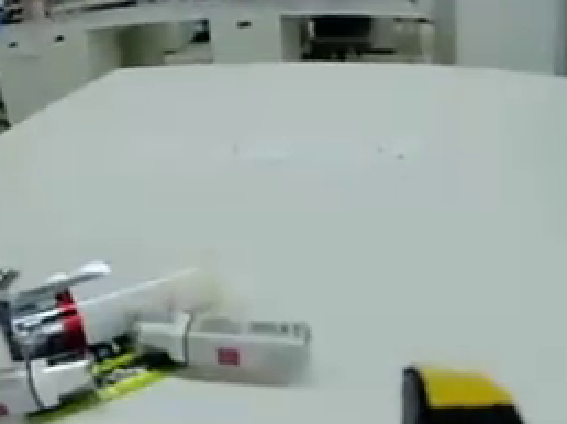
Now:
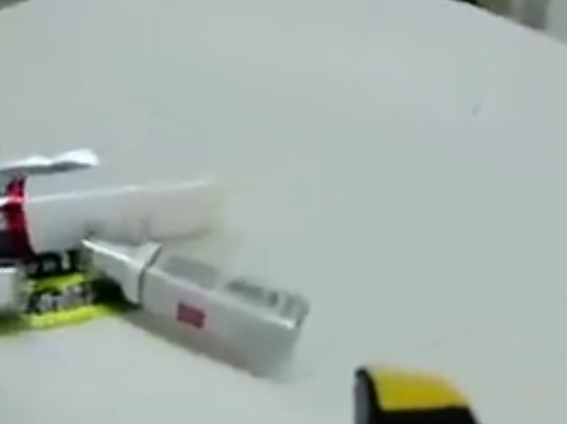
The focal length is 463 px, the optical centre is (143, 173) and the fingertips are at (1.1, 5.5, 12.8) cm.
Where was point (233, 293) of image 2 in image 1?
[255, 332]
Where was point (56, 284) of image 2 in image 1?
[113, 364]
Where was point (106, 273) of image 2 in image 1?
[153, 346]
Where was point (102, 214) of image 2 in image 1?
[137, 304]
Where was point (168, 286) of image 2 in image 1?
[206, 341]
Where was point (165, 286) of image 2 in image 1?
[204, 341]
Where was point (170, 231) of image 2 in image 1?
[192, 305]
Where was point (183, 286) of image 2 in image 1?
[218, 337]
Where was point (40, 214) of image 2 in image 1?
[90, 314]
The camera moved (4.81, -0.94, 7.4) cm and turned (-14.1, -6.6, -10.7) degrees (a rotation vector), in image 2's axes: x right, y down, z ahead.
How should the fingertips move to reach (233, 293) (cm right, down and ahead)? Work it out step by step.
In image 1: (255, 332)
Lens distortion: too large to triangulate
Depth ~ 21.4 cm
Right of the camera ~ 4.3 cm
Down from the camera ~ 5.8 cm
Offset = (right, down, depth) - fingertips = (4.3, 5.8, 21.4) - (1.1, 5.5, 12.8) = (3.2, 0.3, 8.6) cm
If I closed now, would that point be between the fingertips? no
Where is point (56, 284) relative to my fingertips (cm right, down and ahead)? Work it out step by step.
In image 1: (113, 364)
Lens distortion: large, but it mostly cancels out here
Without the rotation = (113, 364) rotated by (14.1, 6.6, 10.7) degrees = (144, 237)
Shift in x = 144 - 56 = 88 px
Pixels from centre = 144 - 143 = 1 px
Depth = (focal length * move right - pixels from centre * move ahead) / shift = (463 * 4.81 - 1 * 7.4) / 88 = (2227.03 - 7.4) / 88 = 2219.63 / 88 = 25.2 cm
Right of the camera ~ -4.9 cm
Down from the camera ~ 6.3 cm
Offset = (right, down, depth) - fingertips = (-4.9, 6.3, 25.2) - (1.1, 5.5, 12.8) = (-6.0, 0.8, 12.4) cm
If I closed now, would that point be between the fingertips? no
